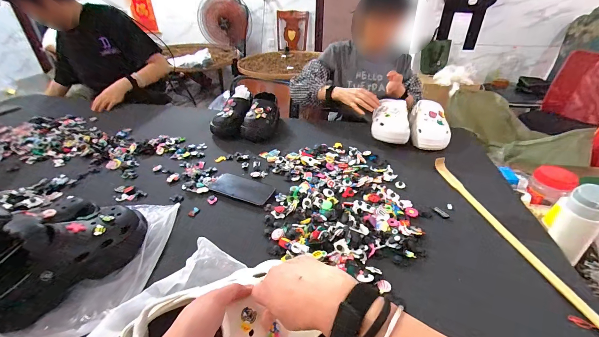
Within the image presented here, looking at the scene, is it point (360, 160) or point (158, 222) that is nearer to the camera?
point (158, 222)

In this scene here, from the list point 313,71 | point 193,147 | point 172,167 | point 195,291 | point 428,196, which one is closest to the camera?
point 195,291

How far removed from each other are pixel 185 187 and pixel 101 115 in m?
0.66

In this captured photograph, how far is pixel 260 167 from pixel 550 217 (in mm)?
710

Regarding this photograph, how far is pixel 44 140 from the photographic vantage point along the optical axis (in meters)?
0.86

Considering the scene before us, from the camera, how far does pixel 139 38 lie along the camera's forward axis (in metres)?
1.31

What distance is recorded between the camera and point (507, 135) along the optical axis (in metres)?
1.09

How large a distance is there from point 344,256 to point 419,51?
8.252ft

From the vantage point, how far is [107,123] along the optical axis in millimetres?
1118

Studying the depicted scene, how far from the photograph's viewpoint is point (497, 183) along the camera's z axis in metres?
0.74

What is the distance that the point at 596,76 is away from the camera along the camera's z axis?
6.338 ft

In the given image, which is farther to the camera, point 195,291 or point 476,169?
point 476,169

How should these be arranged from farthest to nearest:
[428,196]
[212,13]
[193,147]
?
[212,13]
[193,147]
[428,196]

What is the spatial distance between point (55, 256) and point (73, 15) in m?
1.09

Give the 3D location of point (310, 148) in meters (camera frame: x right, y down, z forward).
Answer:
(0.033, -0.065, 0.869)

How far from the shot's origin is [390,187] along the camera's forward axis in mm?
715

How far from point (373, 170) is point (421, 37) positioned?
7.226ft

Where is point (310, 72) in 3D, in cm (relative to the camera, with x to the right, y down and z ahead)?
(4.2, -38.0, 108.7)

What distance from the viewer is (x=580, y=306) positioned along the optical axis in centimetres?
44.4

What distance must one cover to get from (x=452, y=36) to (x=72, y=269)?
290.6 centimetres

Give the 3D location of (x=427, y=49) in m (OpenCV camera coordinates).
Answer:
(1.143, -1.063, 2.458)

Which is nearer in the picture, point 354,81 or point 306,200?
point 306,200

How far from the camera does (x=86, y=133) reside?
904 mm
